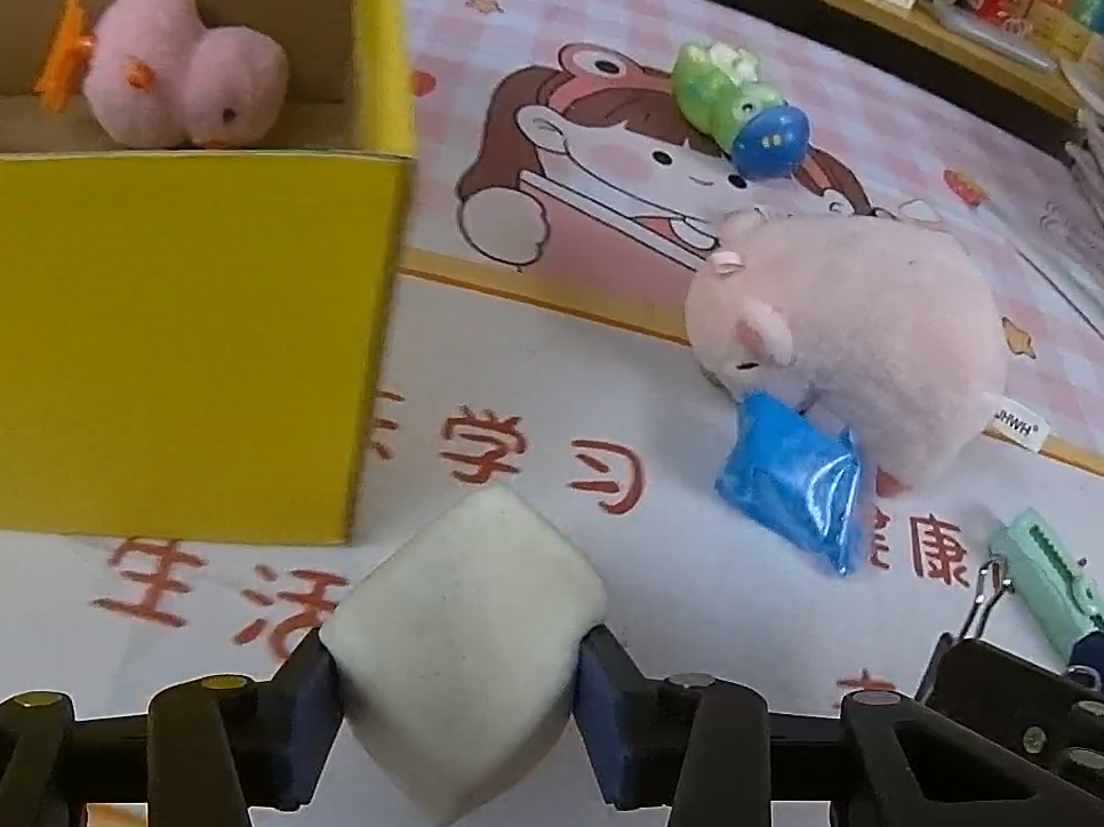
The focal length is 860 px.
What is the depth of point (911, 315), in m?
0.229
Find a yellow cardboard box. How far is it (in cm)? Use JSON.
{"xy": [39, 337], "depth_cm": 14.9}
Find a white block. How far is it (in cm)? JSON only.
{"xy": [452, 647], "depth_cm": 13.8}
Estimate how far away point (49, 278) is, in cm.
13.8
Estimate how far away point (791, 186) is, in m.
0.386
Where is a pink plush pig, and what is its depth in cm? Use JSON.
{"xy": [864, 322], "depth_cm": 23.2}
